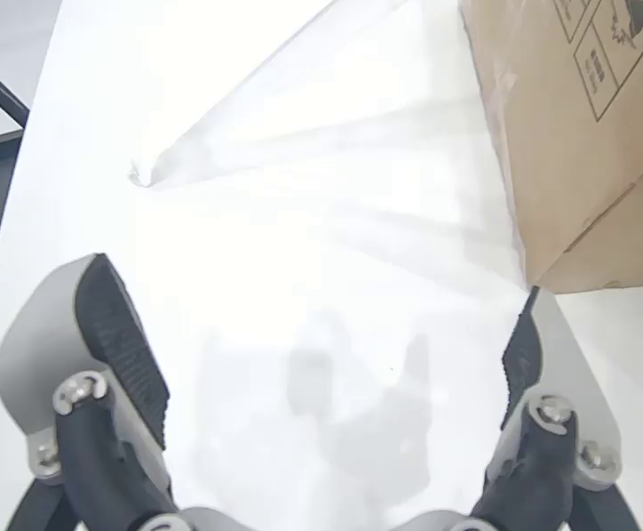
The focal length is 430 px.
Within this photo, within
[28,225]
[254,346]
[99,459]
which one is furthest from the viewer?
[28,225]

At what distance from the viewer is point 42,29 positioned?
1.337 meters

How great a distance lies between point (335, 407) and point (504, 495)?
154mm

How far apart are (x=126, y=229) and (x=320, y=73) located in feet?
0.580

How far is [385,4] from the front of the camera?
0.178 metres

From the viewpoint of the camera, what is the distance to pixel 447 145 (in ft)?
0.893

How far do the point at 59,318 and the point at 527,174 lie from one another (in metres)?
0.217

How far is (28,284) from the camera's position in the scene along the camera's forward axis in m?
0.272

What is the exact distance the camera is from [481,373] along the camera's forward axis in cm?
21.8

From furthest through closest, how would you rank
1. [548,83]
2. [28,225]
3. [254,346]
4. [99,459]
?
[28,225], [254,346], [548,83], [99,459]

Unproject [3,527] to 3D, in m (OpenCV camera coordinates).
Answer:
(-0.172, 0.141, 0.215)

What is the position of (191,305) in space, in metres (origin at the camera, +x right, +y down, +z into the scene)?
(-0.078, 0.024, 0.252)

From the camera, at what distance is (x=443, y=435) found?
8.23 inches

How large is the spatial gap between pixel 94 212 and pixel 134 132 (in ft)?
0.227

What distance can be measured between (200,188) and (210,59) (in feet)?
0.393

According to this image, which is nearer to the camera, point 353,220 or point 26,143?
point 353,220

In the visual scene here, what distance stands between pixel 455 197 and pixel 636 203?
4.61 inches

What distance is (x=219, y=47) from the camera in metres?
0.334

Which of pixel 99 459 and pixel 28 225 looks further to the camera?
pixel 28 225

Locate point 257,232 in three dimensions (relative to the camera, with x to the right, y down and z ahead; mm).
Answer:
(-40, -21, 266)

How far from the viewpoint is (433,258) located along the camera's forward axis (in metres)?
0.245

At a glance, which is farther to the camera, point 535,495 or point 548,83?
point 548,83

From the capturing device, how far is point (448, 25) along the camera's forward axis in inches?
12.27
